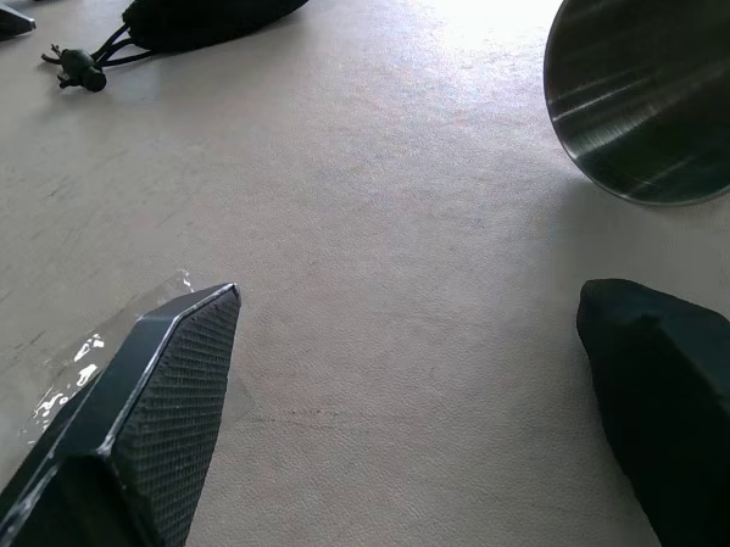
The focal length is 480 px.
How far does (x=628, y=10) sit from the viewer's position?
10.9 cm

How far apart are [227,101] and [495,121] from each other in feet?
0.350

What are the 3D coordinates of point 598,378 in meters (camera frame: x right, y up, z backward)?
(0.040, -0.018, -0.083)

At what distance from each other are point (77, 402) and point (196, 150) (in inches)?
5.12

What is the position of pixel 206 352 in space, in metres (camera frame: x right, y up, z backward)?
(-0.027, -0.013, -0.081)

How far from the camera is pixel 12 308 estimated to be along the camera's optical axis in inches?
5.29

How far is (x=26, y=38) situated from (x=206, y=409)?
0.304m

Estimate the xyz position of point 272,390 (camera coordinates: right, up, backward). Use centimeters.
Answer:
(-2.0, -2.6, -10.6)

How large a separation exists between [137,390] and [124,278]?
86 mm

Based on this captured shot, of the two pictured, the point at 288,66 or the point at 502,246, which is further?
the point at 288,66

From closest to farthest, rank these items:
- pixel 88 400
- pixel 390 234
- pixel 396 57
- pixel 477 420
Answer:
pixel 88 400 < pixel 477 420 < pixel 390 234 < pixel 396 57

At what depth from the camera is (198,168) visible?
0.165 m

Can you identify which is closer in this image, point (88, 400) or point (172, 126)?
point (88, 400)

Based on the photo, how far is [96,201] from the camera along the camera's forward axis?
0.534 feet

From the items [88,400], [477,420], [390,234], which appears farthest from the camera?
[390,234]

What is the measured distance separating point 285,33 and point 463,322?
17.6cm

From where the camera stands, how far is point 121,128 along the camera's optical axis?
7.63 inches

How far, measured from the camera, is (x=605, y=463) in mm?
85

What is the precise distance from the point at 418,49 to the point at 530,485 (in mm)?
162

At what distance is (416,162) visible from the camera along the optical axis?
0.479ft

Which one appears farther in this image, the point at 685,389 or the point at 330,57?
the point at 330,57

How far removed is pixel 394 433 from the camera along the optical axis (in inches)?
3.75

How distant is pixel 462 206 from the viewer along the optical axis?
0.430 ft
